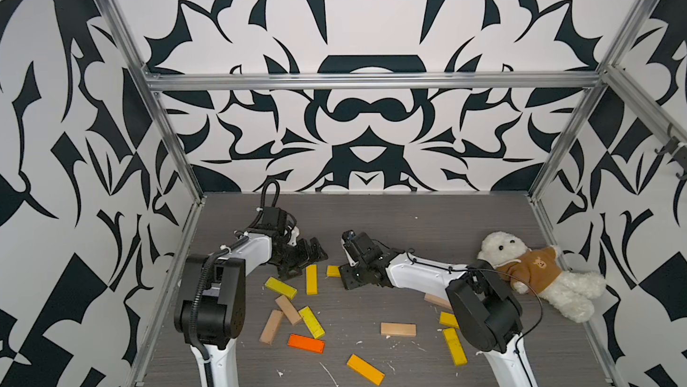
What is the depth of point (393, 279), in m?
0.737
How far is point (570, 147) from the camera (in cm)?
109.9
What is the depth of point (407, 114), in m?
1.048
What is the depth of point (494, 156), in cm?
116.7
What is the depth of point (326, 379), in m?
0.854
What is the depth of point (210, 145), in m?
1.125
